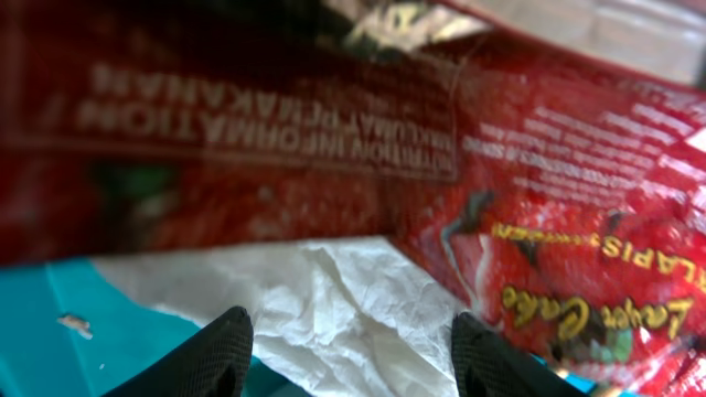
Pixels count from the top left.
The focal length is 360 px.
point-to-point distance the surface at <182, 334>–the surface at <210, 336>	6.9 cm
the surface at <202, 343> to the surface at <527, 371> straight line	6.1 cm
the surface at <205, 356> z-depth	6.8 cm
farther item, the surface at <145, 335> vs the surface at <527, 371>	the surface at <145, 335>
